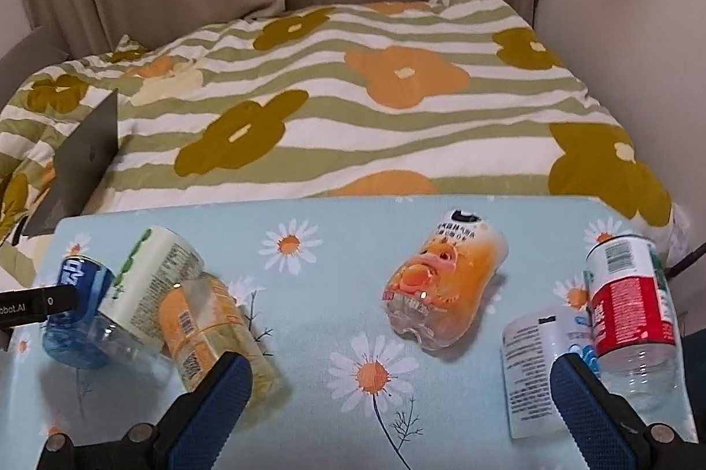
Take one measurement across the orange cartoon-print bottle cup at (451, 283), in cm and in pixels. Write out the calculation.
True size ~ 5.5 cm
Endpoints: (409, 257), (481, 301)
Apparent size = sqrt((481 - 409)**2 + (301 - 257)**2) = 84 px
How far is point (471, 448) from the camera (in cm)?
20.9
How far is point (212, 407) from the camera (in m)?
0.083
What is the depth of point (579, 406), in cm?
8.9
